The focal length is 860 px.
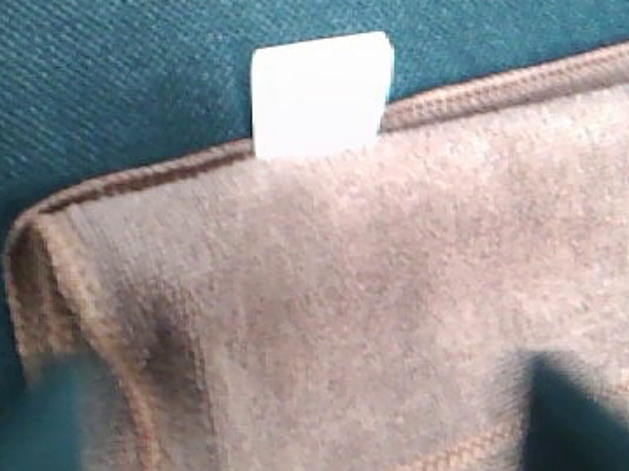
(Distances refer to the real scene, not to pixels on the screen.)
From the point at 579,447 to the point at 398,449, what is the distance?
0.091 meters

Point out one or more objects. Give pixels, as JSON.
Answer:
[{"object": "tag", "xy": [321, 95]}, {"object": "towel", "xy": [533, 246]}]

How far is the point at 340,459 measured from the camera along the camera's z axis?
17.6cm

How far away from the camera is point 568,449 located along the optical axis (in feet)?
0.312

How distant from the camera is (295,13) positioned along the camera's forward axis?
0.592 ft

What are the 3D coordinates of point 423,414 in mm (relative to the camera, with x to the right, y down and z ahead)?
(23, 37, 183)

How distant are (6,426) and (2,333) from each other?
64mm

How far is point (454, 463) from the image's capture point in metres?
0.185

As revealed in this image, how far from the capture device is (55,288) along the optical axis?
0.518 feet

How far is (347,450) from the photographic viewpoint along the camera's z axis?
177 millimetres

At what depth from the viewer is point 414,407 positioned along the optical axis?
7.16 inches

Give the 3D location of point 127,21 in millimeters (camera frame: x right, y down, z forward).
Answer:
(-37, -42, 168)

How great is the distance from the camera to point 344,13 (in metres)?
0.184
